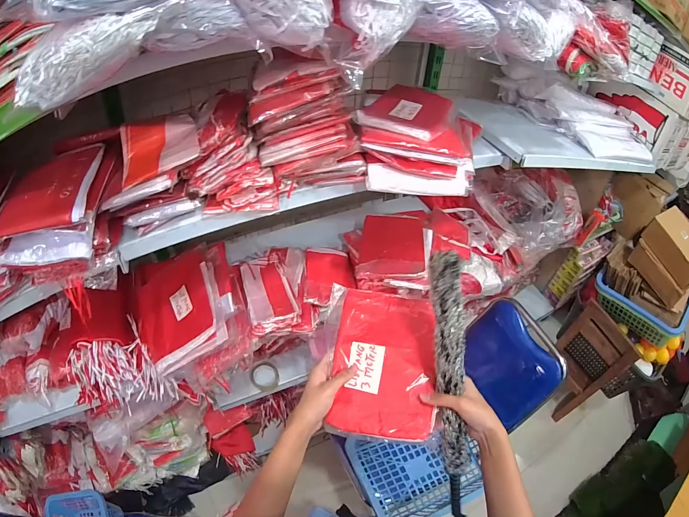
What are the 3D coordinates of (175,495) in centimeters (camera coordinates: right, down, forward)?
(-71.0, 91.3, 103.4)

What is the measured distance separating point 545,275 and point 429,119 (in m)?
1.500

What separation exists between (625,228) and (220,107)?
2181mm

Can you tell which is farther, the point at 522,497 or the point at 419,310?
the point at 419,310

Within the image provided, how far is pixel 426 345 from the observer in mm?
521

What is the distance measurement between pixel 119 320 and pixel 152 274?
180 mm

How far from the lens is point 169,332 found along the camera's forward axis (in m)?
0.715

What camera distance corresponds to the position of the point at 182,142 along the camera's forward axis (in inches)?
19.11

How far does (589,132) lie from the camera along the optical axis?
873mm

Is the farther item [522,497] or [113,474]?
[113,474]

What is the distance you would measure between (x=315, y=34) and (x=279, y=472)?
1.765 feet

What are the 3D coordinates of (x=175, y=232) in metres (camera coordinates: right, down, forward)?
(-0.290, -0.047, 0.548)

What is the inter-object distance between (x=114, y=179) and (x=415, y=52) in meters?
0.849

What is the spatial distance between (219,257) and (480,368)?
1.126 meters

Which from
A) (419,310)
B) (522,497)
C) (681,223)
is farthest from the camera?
(681,223)

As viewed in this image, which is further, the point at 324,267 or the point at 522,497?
the point at 324,267

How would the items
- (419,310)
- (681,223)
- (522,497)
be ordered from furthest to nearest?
(681,223)
(419,310)
(522,497)

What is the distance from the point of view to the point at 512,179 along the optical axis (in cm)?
127.1

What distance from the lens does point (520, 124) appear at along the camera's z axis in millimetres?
954

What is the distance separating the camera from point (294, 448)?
41.1 cm

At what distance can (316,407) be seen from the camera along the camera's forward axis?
0.457m

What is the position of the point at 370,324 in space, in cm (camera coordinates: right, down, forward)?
(4.1, 10.4, 54.9)

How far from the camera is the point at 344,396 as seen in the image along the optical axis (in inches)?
18.86
